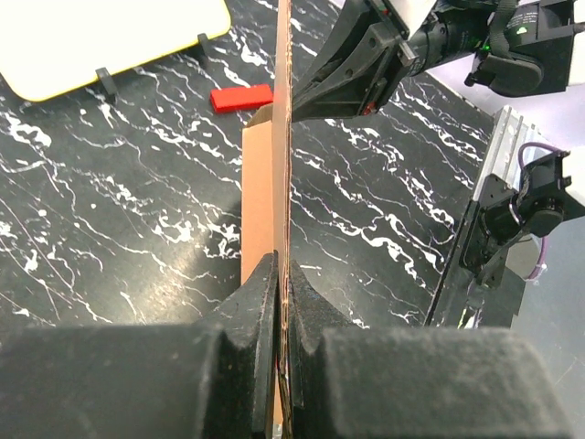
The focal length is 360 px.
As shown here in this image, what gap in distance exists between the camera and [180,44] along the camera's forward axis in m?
0.479

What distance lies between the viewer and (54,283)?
35.3 centimetres

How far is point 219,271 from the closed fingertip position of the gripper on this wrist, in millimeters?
273

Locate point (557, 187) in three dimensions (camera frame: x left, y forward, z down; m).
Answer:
(-0.332, 0.433, -0.043)

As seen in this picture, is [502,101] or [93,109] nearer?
[93,109]

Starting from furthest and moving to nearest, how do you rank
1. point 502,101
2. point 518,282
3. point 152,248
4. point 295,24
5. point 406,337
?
point 502,101, point 295,24, point 518,282, point 152,248, point 406,337

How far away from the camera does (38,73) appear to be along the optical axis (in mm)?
386

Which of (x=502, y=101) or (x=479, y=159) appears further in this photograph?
(x=502, y=101)

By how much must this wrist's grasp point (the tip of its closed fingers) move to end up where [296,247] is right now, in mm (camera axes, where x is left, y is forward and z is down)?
(-15, 302, 13)

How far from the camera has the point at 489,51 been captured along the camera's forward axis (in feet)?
1.041

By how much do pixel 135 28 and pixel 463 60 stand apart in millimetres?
568

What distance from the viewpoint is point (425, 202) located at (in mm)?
547

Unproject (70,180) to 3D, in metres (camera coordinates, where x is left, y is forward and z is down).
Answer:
(0.239, 0.395, -0.046)

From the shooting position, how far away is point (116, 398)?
0.098ft

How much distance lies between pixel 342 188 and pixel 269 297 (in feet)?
1.383

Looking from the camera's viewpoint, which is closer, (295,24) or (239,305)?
(239,305)

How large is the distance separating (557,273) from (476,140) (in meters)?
0.261

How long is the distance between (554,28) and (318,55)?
198 mm

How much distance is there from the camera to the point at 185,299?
38.6 cm

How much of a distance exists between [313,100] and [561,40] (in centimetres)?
20.9

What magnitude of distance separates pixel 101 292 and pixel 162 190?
131mm

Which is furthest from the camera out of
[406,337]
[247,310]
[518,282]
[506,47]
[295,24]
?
[295,24]

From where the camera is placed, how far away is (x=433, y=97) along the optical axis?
65.0cm

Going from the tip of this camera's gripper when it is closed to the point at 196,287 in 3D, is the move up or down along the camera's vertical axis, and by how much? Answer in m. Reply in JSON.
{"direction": "down", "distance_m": 0.054}

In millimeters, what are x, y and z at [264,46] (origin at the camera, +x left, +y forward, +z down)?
(34, 566, -279)

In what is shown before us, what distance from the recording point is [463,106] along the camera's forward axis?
669mm

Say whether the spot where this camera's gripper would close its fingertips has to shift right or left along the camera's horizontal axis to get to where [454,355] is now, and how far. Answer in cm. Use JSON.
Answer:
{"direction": "right", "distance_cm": 1.7}
